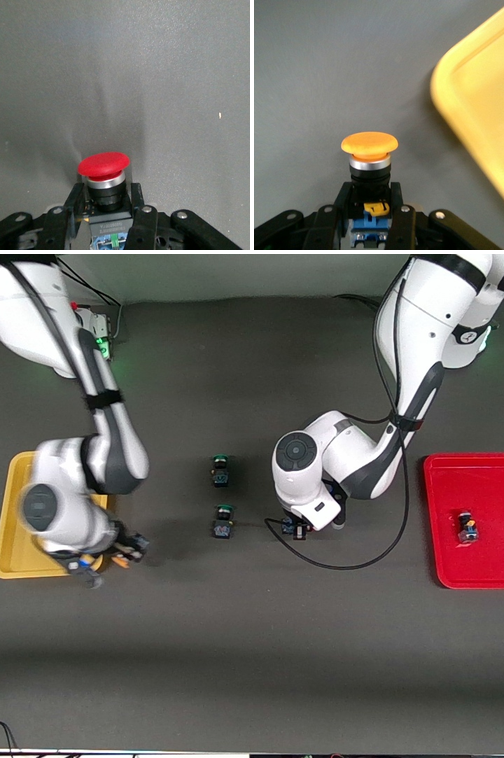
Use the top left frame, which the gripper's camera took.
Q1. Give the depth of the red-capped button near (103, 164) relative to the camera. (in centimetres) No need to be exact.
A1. 14 cm

